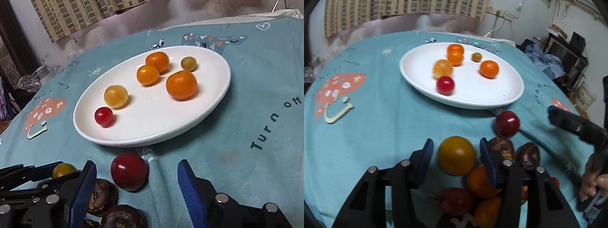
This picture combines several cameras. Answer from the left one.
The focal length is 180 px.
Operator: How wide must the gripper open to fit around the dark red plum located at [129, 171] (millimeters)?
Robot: About 39 mm
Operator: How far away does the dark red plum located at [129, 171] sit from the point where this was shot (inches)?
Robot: About 6.6 in
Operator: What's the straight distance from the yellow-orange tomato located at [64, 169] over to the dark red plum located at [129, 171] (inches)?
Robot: About 3.4 in
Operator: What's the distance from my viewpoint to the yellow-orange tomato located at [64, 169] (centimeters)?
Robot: About 19.6 cm
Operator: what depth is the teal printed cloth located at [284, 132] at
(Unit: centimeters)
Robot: About 13.3 cm
